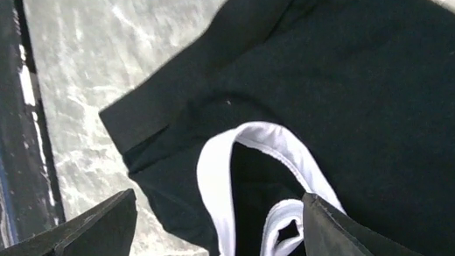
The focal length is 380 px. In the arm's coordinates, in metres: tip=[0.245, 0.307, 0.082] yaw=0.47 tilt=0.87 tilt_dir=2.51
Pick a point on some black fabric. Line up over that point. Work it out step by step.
Black fabric: at (372, 72)
Spot straight below the gripper: (262, 181)
Error right in the image: about 0.050 m
Error up in the image: about 0.051 m
Image right, in the arm's axes = (cos(yaw), sin(yaw)) = (cos(0.47), sin(0.47)) = (0.892, 0.453)
Image up, in the arm's axes = (-sin(yaw), cos(yaw)) = (-0.453, 0.892)
Move = error right * image right + error up * image up = 0.050 * (0.892, 0.453) + 0.051 * (-0.453, 0.892) = (0.021, 0.068) m
Goal = tip + move = (0.245, 0.307) + (0.021, 0.068) = (0.266, 0.375) m
Distance to move = sqrt(0.021^2 + 0.068^2) = 0.071 m
Lined up before moving (within 0.02 m)? 0.071 >= 0.02, so no
